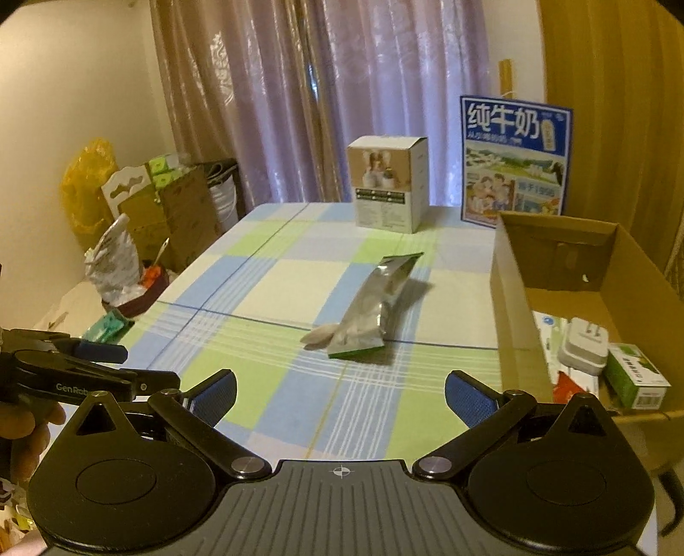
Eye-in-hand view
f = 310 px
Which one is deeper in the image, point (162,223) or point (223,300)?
point (162,223)
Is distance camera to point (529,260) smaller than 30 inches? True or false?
True
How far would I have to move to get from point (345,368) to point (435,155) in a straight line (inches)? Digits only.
51.6
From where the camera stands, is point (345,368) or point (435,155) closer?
point (345,368)
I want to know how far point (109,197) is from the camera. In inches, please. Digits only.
46.1
